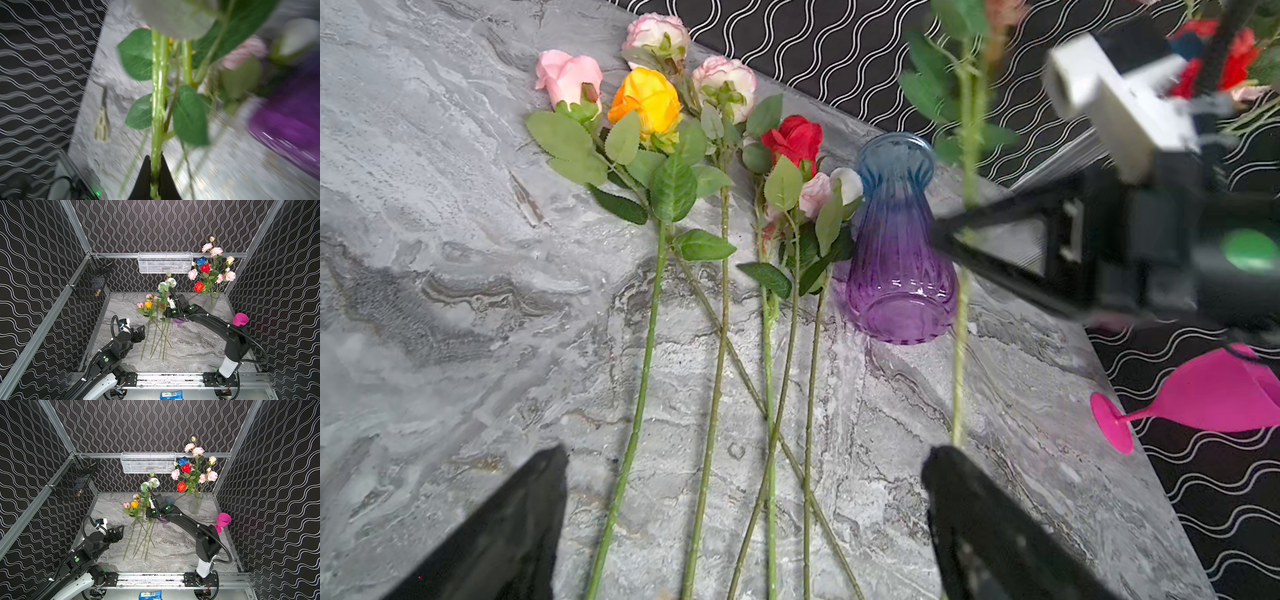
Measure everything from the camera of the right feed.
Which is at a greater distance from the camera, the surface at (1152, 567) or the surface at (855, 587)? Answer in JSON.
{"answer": "surface at (1152, 567)"}
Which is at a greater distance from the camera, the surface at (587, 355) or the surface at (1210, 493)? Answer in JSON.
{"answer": "surface at (1210, 493)"}
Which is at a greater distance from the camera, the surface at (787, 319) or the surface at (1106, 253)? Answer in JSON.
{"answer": "surface at (787, 319)"}
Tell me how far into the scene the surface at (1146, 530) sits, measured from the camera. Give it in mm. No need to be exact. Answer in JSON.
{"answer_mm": 611}
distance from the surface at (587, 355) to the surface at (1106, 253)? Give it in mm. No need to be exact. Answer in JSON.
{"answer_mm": 306}
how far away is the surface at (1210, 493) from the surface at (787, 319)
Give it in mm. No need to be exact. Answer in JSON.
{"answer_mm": 641}
